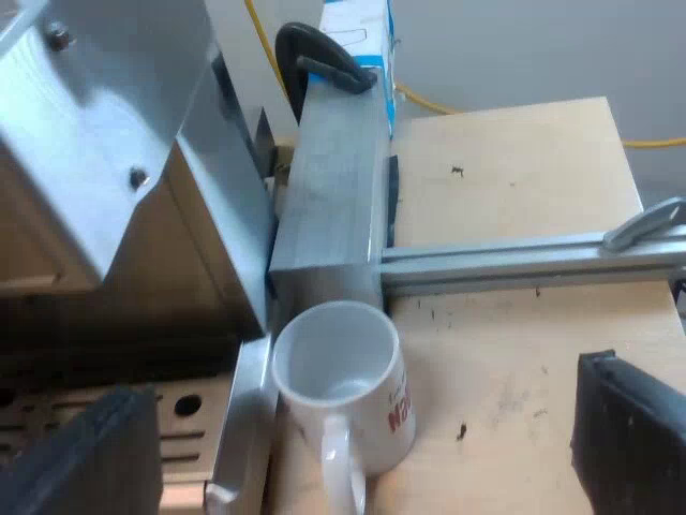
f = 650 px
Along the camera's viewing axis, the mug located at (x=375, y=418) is 39.8 cm out.
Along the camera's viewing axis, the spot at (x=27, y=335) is 49.2 cm out.
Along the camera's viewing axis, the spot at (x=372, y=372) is 45.9 cm out.
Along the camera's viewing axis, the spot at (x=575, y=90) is 110.3 cm out.
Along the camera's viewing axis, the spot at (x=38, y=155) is 24.9 cm out.
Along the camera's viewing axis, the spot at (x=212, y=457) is 41.0 cm out.
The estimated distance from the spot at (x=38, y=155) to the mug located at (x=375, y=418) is 24.0 cm.
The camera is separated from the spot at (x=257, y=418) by 43.8 cm.
